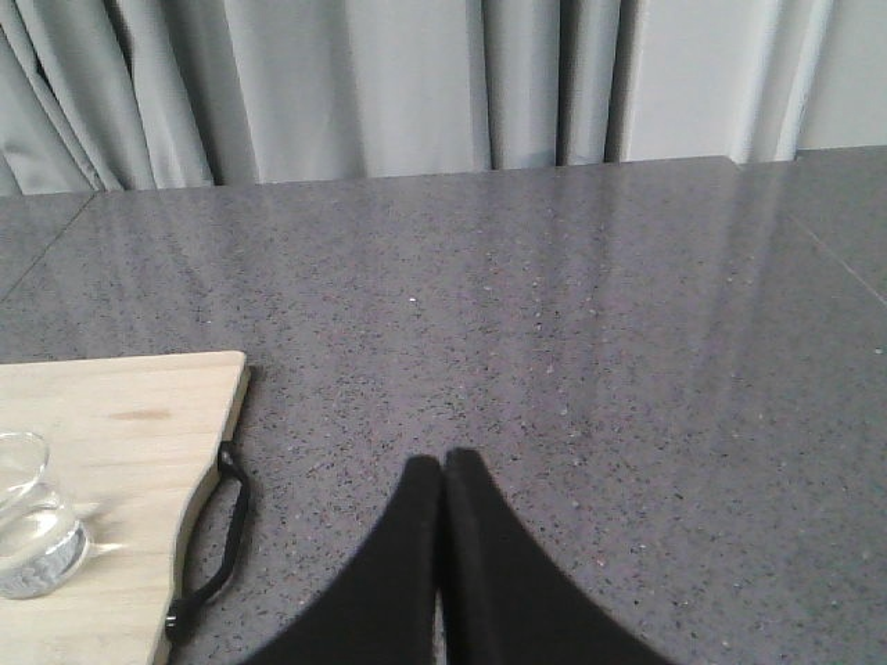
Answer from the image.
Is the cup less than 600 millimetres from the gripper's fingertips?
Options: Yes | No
Yes
